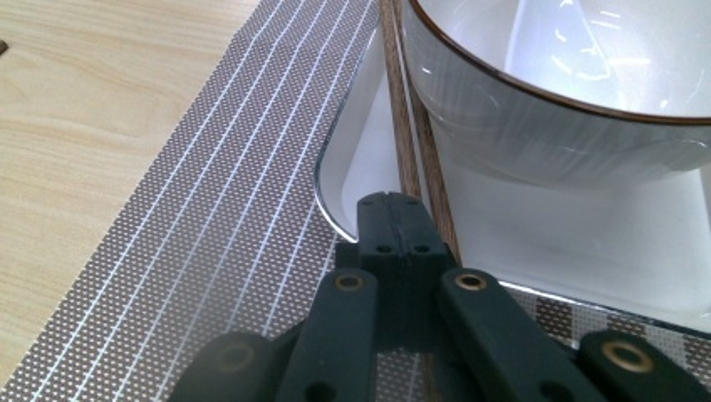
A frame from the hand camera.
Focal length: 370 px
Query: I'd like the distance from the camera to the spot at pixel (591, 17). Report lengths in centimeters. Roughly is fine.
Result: That's 13 centimeters.
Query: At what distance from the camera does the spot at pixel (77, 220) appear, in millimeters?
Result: It's about 148 millimeters away.
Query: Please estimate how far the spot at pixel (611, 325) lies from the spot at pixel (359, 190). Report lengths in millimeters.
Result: It's about 98 millimeters.
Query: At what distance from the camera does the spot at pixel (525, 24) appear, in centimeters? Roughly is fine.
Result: 13 centimeters or so.
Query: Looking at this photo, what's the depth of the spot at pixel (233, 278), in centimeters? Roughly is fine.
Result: 13 centimeters, roughly.
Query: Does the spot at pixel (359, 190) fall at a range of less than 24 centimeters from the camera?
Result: yep
